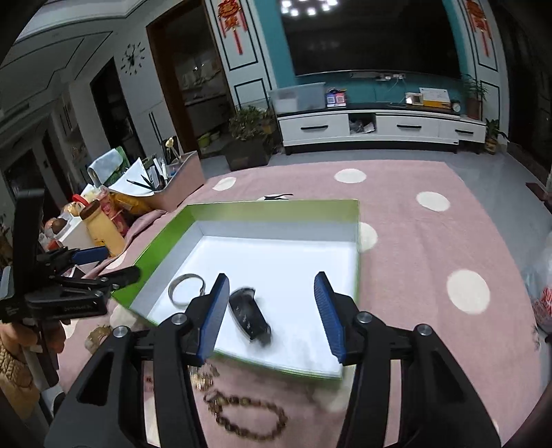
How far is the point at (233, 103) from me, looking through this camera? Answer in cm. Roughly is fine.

195 cm

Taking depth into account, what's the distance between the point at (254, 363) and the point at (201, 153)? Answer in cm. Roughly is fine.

305 cm

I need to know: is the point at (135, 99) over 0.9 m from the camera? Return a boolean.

True

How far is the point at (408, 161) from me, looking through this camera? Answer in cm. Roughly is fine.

44 cm

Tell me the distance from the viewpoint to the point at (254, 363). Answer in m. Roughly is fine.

0.12 m

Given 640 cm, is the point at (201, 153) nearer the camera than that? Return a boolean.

True

